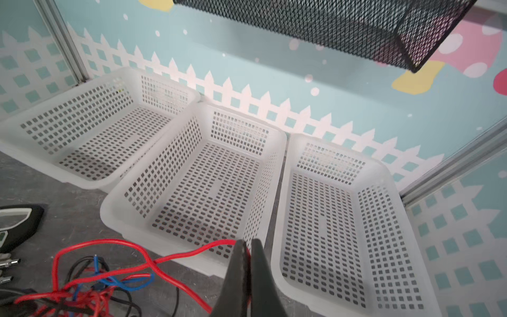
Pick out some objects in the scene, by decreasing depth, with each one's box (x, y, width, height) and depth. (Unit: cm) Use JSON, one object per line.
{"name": "white plastic basket", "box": [0, 68, 200, 121], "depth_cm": 46.9}
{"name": "white plastic basket", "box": [100, 103, 187, 174], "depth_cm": 46.7}
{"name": "white plastic basket", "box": [271, 135, 170, 182], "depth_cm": 40.9}

